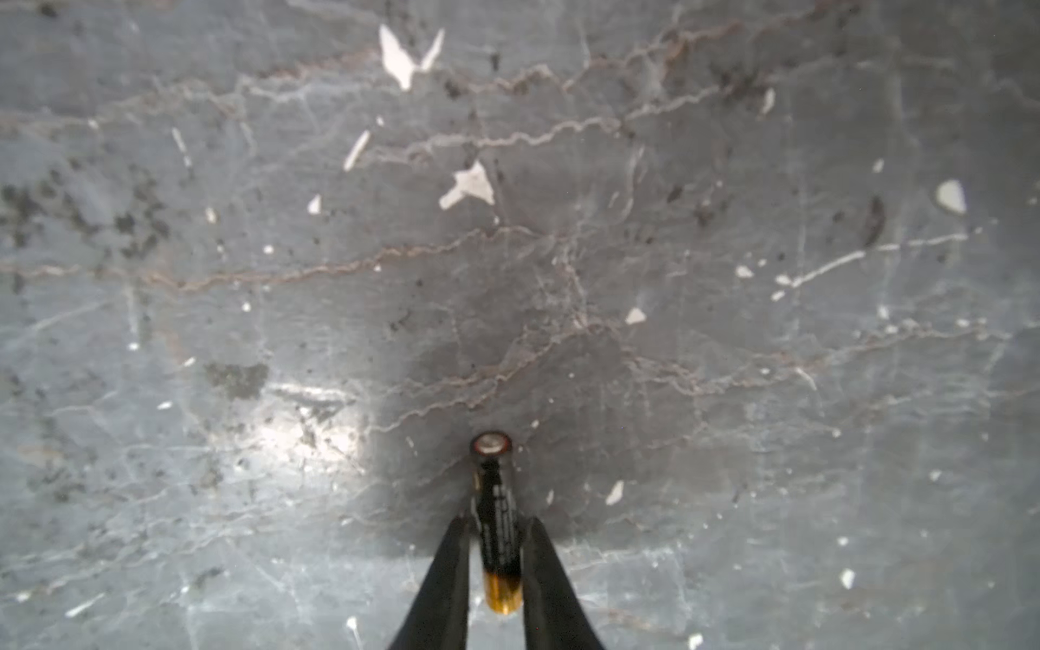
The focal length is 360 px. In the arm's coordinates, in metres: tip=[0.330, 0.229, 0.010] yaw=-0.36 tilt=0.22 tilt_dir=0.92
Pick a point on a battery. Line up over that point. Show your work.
Battery: at (495, 495)
Where the gripper would land: (494, 534)
Error right in the picture ≈ 0.000 m
Error up in the picture ≈ 0.014 m
Picture right, in the arm's axes = (cos(yaw), sin(yaw)) = (cos(-0.36), sin(-0.36)) = (0.936, -0.352)
Picture up, in the arm's axes = (-sin(yaw), cos(yaw)) = (0.352, 0.936)
Move = error right · picture right + error up · picture up = 0.000 · (0.936, -0.352) + 0.014 · (0.352, 0.936) = (0.005, 0.013) m
New position = tip + move = (0.330, 0.229) + (0.005, 0.013) = (0.335, 0.242) m
Length of the move = √(0.005² + 0.013²) = 0.014 m
Lined up to begin with (within 0.02 m)? 0.014 < 0.02, so yes
